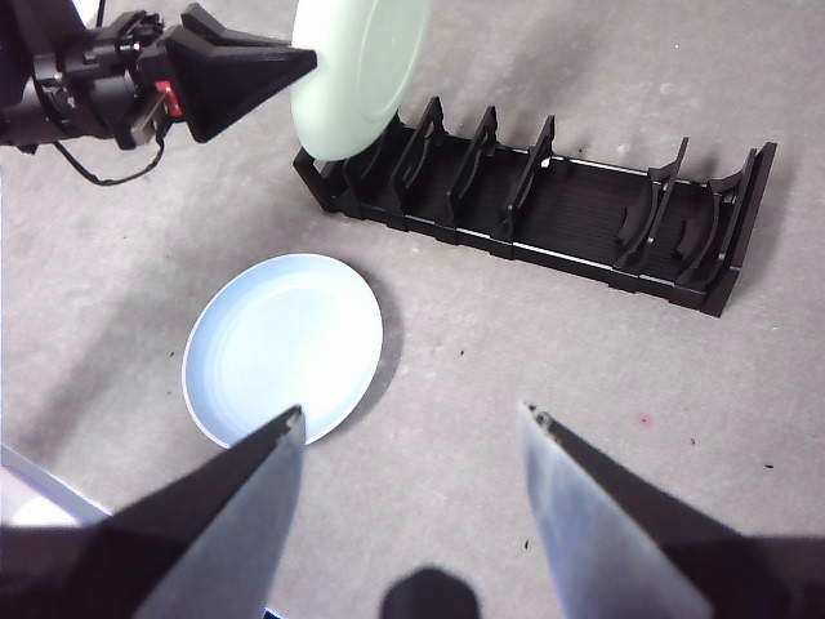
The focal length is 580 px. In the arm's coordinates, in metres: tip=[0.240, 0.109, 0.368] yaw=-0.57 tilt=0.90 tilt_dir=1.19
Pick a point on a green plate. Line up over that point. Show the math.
Green plate: at (356, 63)
Spot straight below the gripper: (520, 568)
Error right in the image ≈ -0.073 m
Error up in the image ≈ 0.282 m
Image right, in the arm's axes = (cos(yaw), sin(yaw)) = (cos(-0.57), sin(-0.57)) = (0.842, -0.540)
Image up, in the arm's axes = (-sin(yaw), cos(yaw)) = (0.540, 0.842)
Move = error right × image right + error up × image up = -0.073 × (0.842, -0.540) + 0.282 × (0.540, 0.842) = (0.091, 0.277) m
Target = tip + move = (0.240, 0.109) + (0.091, 0.277) = (0.331, 0.386) m
Length of the move = √(0.091² + 0.277²) = 0.292 m
Already lined up (within 0.02 m)? 0.292 ≥ 0.02, so no
